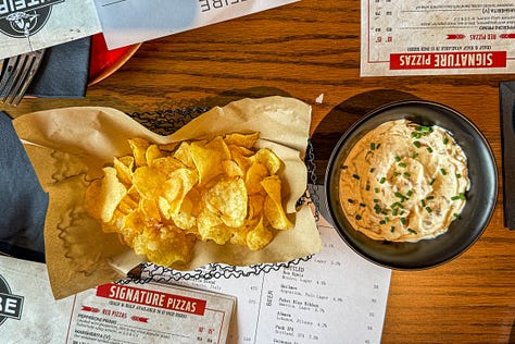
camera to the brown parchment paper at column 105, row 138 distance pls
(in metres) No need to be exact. I'd estimate 0.78 m.
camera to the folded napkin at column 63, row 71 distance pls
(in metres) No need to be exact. I'd estimate 0.77 m.
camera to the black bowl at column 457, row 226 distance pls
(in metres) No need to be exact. I'd estimate 0.78 m.
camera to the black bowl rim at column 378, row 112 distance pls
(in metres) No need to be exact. I'd estimate 0.76 m.
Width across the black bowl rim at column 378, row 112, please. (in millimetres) Maybe 157 mm.
